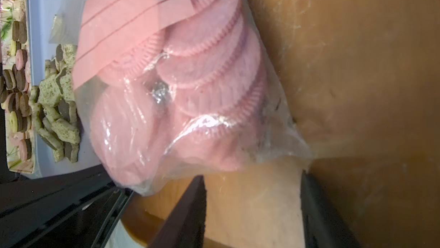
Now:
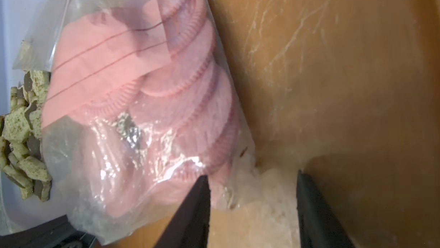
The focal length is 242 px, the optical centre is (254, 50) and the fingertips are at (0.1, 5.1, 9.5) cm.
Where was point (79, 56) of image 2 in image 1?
[100, 14]
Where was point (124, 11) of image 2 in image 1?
out of view
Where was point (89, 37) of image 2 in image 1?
out of view
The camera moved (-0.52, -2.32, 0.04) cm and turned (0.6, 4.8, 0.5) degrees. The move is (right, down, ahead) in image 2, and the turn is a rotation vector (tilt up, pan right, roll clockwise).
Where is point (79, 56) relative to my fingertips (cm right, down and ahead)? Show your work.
Match in image 1: (100, 14)
Lens distortion: small, but non-square pixels can throw off triangulation
Depth by eye ≈ 11.1 cm
Right of the camera = (x − centre x) × depth / focal length = (79 − 254) × 11.1 / 242 = -8.0 cm
Down from the camera = (y − centre y) × depth / focal length = (56 − 50) × 11.1 / 242 = 0.3 cm
From the fingertips = (right, down, depth) − fingertips = (-8.0, 0.3, 11.1) − (0.1, 5.1, 9.5) = (-8.1, -4.8, 1.6) cm
Would the fingertips close on that exact spot? no
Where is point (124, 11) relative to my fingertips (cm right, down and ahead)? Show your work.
Match in image 1: out of view, so can't triangulate
Depth by eye ≈ 11.5 cm
Right of the camera ≈ -6.1 cm
Down from the camera ≈ -1.7 cm
From the fingertips = (right, down, depth) − fingertips = (-6.1, -1.7, 11.5) − (0.1, 5.1, 9.5) = (-6.2, -6.8, 2.0) cm
Would the fingertips close on that exact spot? no
